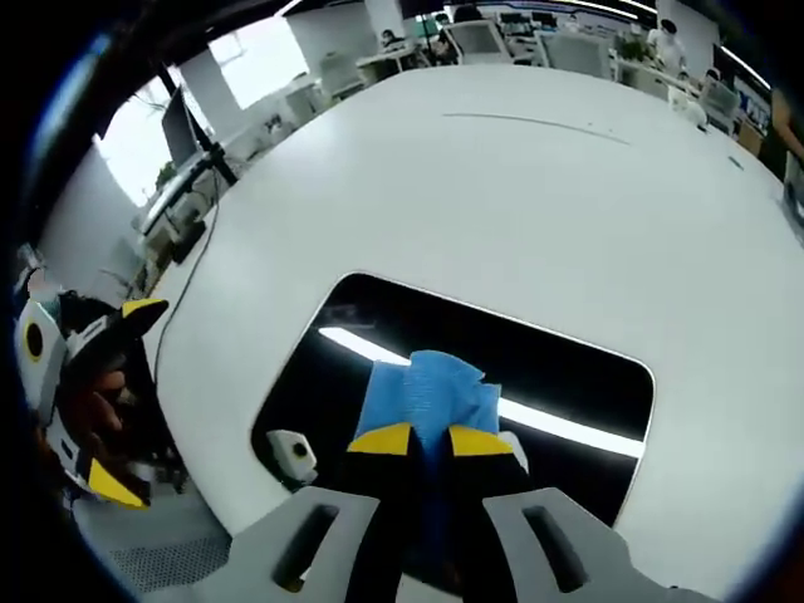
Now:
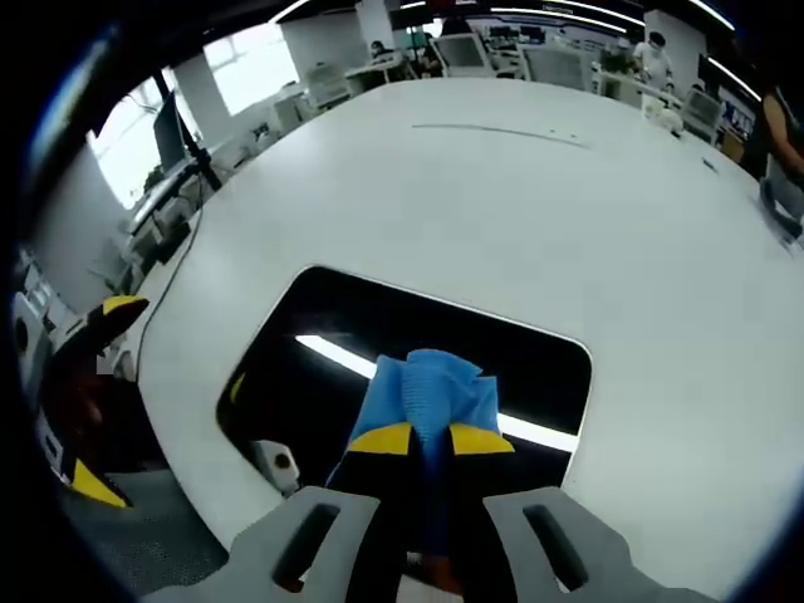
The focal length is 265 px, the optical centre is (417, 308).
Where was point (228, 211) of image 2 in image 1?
[244, 209]
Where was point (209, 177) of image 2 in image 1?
[223, 171]
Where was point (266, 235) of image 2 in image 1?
[287, 233]
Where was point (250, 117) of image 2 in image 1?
[261, 110]
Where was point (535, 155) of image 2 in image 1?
[564, 148]
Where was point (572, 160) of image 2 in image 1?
[601, 154]
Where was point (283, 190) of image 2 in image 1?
[302, 185]
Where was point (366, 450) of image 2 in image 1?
on the gripper
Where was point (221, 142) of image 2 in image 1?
[233, 136]
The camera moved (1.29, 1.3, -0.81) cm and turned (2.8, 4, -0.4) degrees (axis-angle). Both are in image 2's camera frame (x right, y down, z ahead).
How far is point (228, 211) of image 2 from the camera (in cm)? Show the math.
Match in image 1: (244, 209)
Lens distortion: too large to triangulate
Depth by eye ≈ 36.1 cm
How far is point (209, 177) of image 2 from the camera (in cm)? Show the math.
Match in image 1: (223, 171)
Lens distortion: too large to triangulate
Depth by eye ≈ 59.9 cm
